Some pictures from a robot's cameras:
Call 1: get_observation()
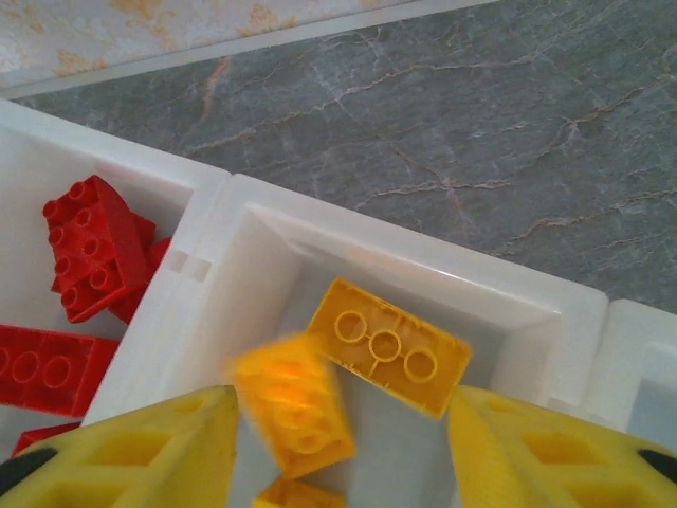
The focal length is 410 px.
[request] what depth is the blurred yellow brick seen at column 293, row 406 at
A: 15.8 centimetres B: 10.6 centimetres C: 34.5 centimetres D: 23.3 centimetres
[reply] A
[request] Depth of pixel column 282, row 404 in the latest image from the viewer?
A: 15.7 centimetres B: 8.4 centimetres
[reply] A
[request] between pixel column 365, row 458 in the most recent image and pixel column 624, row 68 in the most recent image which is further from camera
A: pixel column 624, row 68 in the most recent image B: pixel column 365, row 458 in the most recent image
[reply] A
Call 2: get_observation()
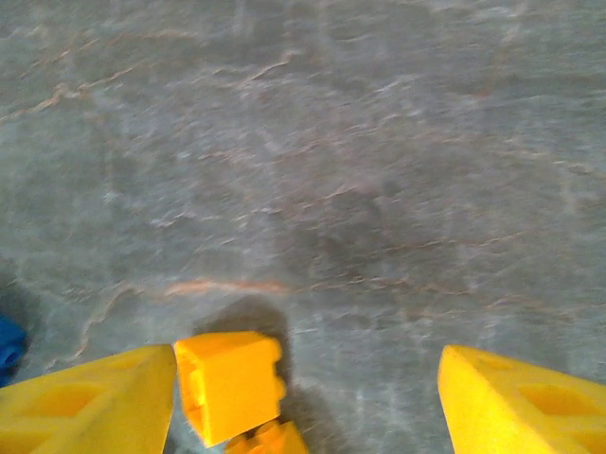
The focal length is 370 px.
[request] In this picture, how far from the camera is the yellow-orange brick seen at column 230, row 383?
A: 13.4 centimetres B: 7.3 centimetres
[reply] A
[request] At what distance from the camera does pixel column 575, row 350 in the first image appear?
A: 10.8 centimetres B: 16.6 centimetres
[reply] A
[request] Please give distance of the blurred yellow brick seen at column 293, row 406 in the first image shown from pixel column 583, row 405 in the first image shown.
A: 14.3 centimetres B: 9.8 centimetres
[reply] B
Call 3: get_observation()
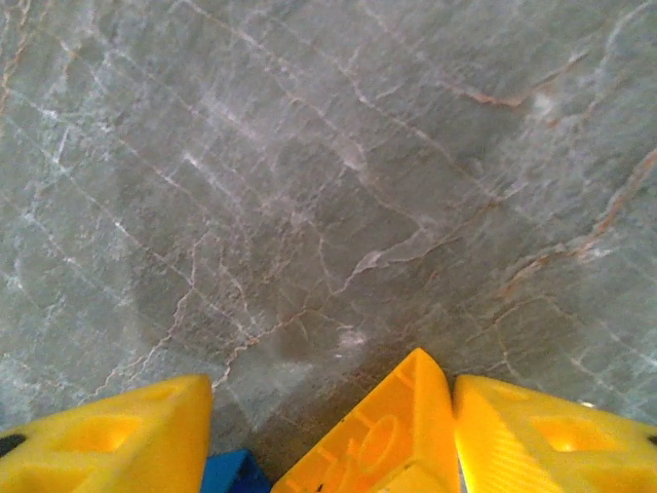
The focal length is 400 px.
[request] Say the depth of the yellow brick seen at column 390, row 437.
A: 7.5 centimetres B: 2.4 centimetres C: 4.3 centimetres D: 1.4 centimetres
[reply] A
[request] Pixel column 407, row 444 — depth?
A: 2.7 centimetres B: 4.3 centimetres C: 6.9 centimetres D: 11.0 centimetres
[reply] C
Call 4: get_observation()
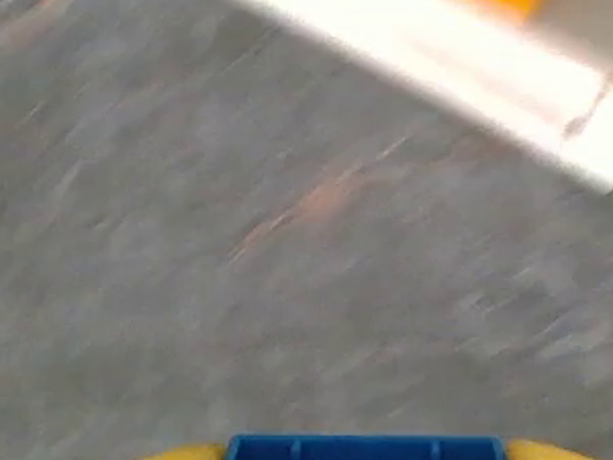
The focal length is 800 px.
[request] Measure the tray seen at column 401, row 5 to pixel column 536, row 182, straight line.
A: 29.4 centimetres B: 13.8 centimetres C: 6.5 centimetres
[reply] C
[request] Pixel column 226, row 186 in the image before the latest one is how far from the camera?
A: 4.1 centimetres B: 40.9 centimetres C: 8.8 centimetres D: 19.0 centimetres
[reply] C
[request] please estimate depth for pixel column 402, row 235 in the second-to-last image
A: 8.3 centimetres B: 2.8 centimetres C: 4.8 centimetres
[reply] A
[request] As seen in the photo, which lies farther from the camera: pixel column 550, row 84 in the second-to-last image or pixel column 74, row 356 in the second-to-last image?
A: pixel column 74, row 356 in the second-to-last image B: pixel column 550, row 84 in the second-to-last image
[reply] A
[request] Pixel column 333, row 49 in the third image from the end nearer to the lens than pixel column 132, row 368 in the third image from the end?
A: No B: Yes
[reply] A
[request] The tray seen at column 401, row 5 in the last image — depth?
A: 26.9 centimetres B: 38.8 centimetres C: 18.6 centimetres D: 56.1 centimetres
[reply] C
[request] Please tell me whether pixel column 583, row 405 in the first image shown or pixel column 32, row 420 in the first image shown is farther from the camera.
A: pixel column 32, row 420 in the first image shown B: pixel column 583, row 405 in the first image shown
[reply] A
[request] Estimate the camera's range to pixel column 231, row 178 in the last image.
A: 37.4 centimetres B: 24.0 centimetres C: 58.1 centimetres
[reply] B
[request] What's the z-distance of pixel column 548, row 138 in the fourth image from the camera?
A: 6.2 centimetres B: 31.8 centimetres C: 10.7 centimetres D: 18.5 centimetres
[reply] D
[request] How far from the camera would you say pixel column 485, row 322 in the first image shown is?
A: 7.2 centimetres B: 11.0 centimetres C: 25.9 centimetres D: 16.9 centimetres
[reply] D
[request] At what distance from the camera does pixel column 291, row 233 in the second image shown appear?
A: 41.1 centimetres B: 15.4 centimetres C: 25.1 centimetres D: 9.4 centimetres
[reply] B
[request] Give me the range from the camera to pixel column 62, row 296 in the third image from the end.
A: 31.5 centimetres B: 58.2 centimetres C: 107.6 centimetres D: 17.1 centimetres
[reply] D
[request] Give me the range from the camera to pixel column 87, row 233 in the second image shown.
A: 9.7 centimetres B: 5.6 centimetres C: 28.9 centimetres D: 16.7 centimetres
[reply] D
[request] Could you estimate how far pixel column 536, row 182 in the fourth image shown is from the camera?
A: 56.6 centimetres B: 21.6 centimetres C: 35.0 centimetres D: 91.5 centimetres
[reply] B
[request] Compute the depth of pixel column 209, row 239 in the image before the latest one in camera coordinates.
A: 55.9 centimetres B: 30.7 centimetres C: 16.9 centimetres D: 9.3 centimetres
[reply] D
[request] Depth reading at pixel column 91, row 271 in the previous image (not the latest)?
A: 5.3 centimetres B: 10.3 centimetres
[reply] B
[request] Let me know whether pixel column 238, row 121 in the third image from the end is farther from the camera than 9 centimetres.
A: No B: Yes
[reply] B
